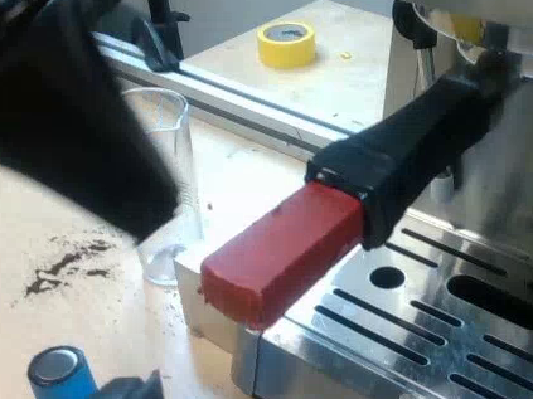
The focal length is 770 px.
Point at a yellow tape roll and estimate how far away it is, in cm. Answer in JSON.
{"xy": [285, 44], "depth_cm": 72.1}
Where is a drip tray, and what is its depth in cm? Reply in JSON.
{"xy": [445, 346], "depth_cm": 36.3}
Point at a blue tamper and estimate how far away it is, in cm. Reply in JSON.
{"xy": [61, 384], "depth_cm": 33.3}
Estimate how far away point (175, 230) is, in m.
0.47
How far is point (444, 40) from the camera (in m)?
0.38
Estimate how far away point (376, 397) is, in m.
0.35
